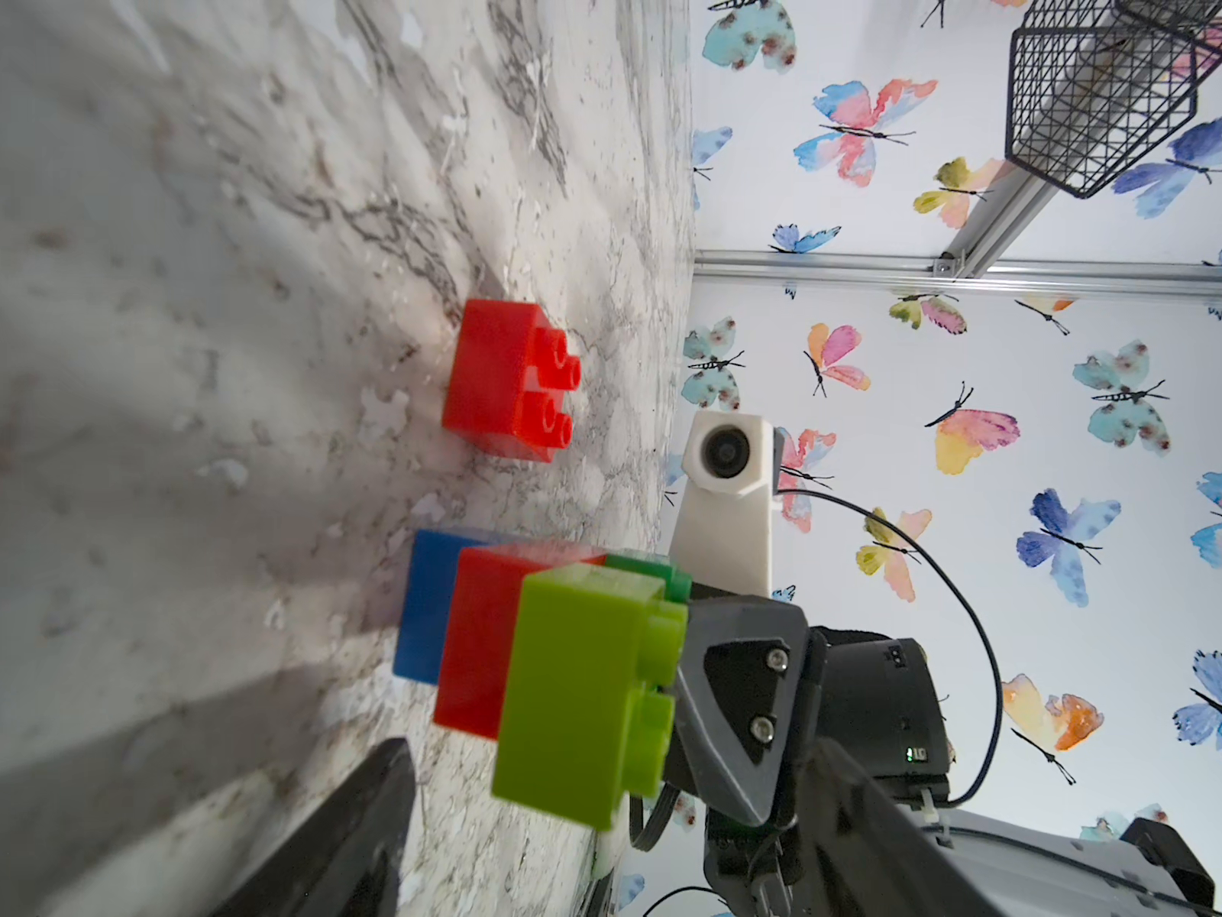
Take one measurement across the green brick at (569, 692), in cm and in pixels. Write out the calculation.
Physical size ≈ 2.7 cm
Opposite edges: (507, 683), (673, 708)
Apparent size = √((673 − 507)² + (708 − 683)²) = 168 px
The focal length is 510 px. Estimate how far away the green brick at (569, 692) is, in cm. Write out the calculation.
Depth = focal length × physical size ÷ apparent size = 510 × 2.7 ÷ 168 = 8.2 cm
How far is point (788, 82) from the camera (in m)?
0.537
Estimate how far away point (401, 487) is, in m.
0.112
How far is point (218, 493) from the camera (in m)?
0.070
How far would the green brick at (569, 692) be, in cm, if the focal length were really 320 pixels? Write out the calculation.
Depth = focal length × physical size ÷ apparent size = 320 × 2.7 ÷ 168 = 5.1 cm
